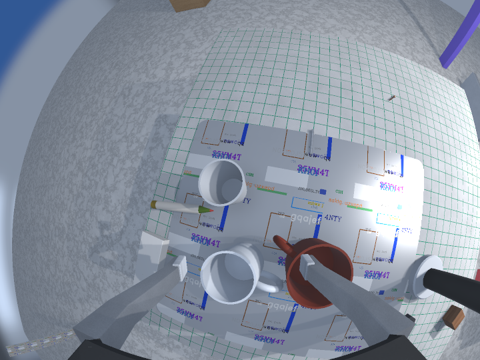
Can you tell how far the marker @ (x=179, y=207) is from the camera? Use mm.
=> 339 mm
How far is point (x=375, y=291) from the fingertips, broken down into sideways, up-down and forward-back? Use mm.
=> right by 241 mm, down by 135 mm, forward by 92 mm
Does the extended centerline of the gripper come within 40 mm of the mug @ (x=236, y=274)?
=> no
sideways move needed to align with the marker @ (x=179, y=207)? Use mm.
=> left by 114 mm
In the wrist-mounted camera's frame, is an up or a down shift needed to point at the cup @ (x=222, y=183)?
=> up
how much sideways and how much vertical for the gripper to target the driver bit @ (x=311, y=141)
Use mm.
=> right by 125 mm, up by 129 mm
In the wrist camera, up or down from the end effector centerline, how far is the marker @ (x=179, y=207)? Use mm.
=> up by 9 mm
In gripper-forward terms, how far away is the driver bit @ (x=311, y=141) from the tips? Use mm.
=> 188 mm
